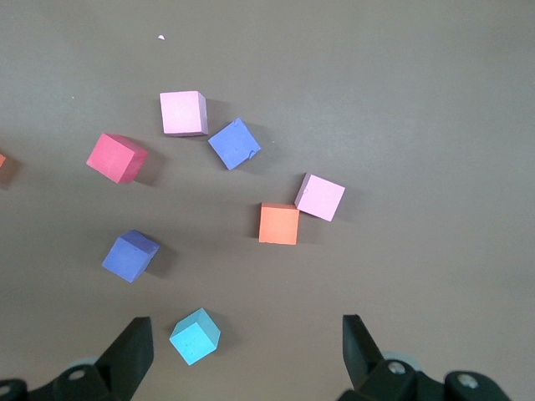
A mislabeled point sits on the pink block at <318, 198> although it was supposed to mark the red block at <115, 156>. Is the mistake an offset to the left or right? right
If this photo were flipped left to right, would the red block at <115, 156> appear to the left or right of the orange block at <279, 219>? right
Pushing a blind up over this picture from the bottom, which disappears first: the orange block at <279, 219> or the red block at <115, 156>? the orange block
